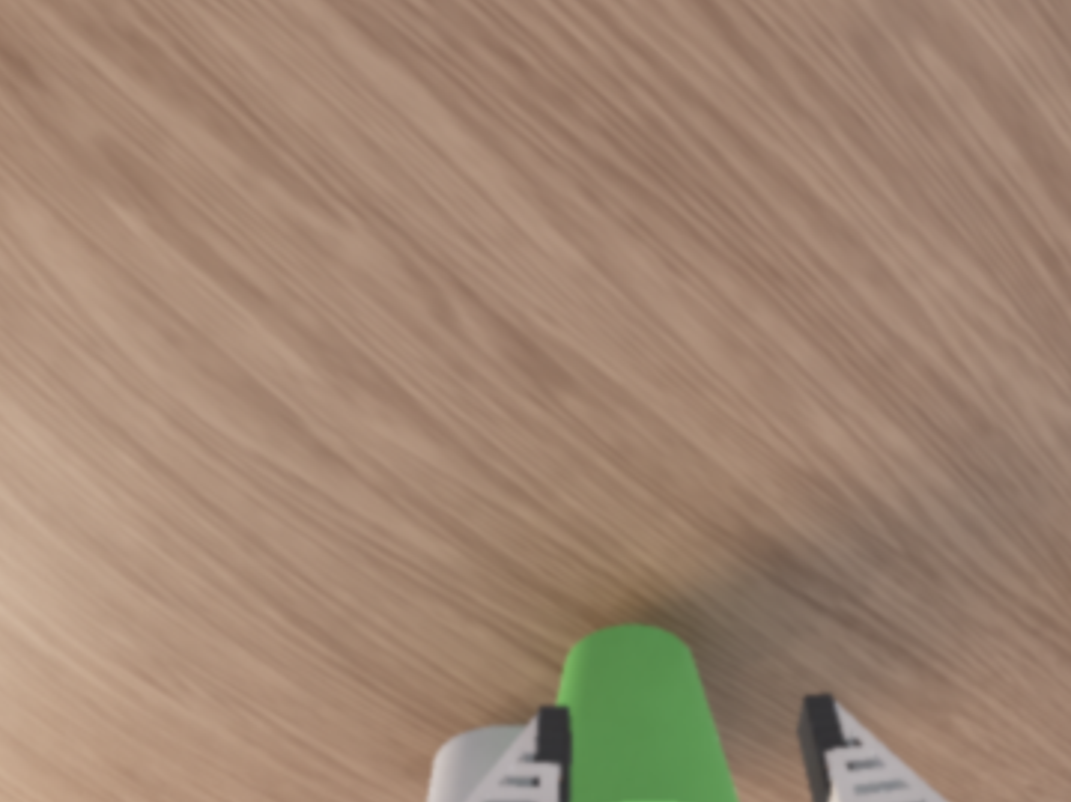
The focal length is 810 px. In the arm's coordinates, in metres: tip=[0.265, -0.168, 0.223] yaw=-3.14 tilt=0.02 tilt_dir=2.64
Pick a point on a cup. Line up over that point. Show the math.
Cup: at (645, 764)
Going straight down, the gripper lands at: (646, 389)
Error right in the picture ≈ -0.004 m
Error up in the picture ≈ -0.092 m
Picture right, in the arm's axes = (cos(yaw), sin(yaw)) = (cos(-3.14), sin(-3.14)) = (-1.000, -0.002)
Picture up, in the arm's axes = (-sin(yaw), cos(yaw)) = (0.002, -1.000)
Move = error right × picture right + error up × picture up = -0.004 × (-1.000, -0.002) + (-0.092) × (0.002, -1.000) = (0.004, 0.092) m
New position = tip + move = (0.265, -0.168) + (0.004, 0.092) = (0.269, -0.076) m
Length of the move = √(0.004² + 0.092²) = 0.092 m
Already lined up (within 0.02 m)? 0.092 ≥ 0.02, so no
